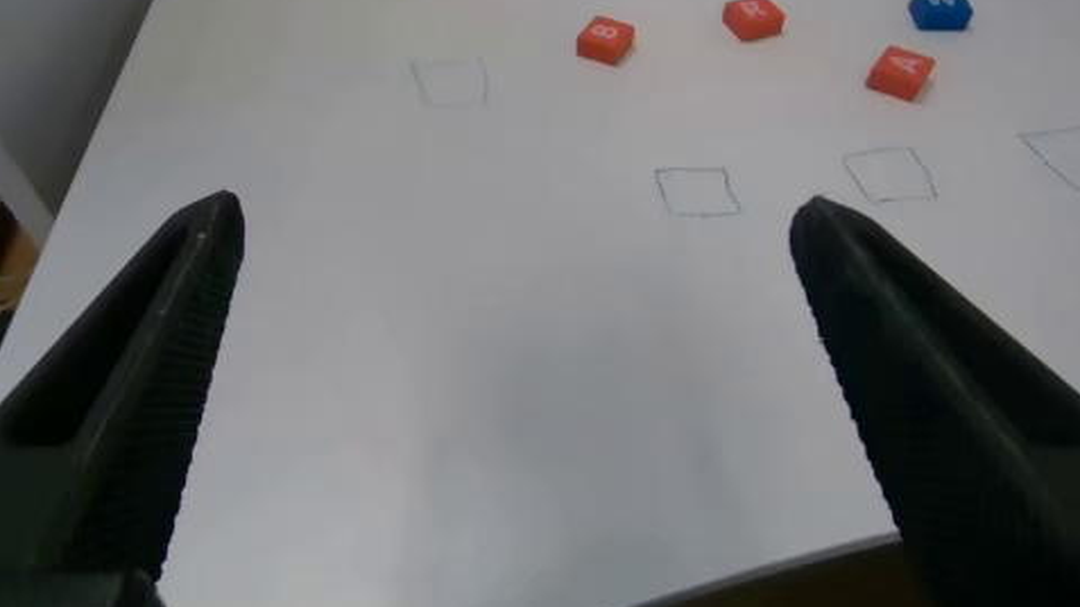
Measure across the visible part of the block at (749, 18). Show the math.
Physical span ≈ 3.5 cm
Opposite edges: (727, 24), (779, 11)
Span in pixels = √((779 - 727)² + (24 - 11)²) = 54 px
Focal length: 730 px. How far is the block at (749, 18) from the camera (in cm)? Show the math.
Depth = focal length × physical span / span in pixels = 730 × 3.5 / 54 = 47.3 cm
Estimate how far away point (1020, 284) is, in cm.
36.1
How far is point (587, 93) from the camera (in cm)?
48.3
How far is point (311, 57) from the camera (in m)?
0.535
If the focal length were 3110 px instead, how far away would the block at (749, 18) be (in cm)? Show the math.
Depth = focal length × physical span / span in pixels = 3110 × 3.5 / 54 = 201.6 cm
